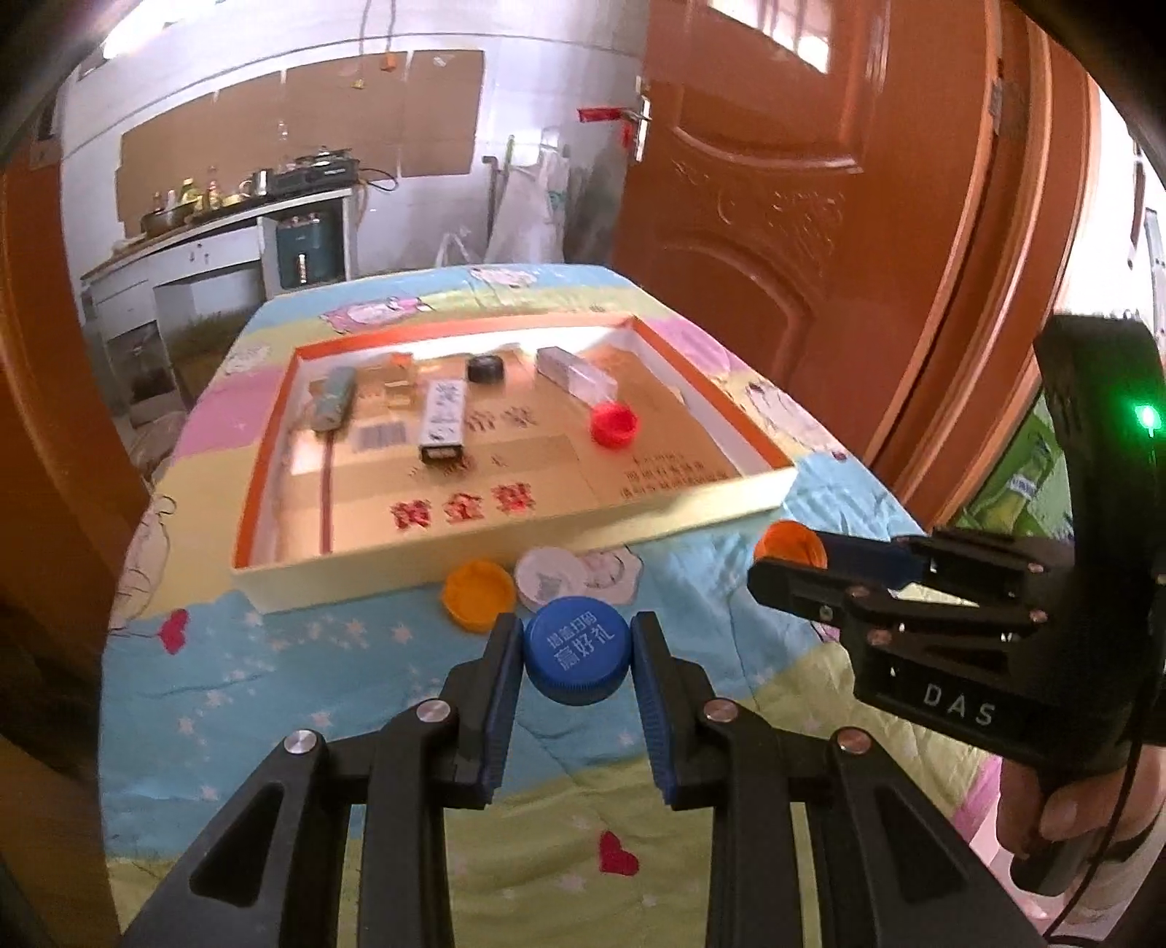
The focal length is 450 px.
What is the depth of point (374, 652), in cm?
16.9
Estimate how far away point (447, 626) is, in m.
0.18
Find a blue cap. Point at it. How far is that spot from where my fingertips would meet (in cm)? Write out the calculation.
Where the fingertips would meet: pixel (578, 627), depth ≈ 13.1 cm
Blue cap: pixel (576, 643), depth ≈ 11.5 cm
Forward = object depth − fingertip depth = 11.5 − 13.1 = -1.6 cm
Right of the fingertips ≈ 0.0 cm
Down from the fingertips ≈ 0.0 cm
Total distance = √(forward² + right² + down²) = √((-1.6)² + 0.0² + 0.0²) = 1.6 cm
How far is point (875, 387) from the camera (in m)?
0.52
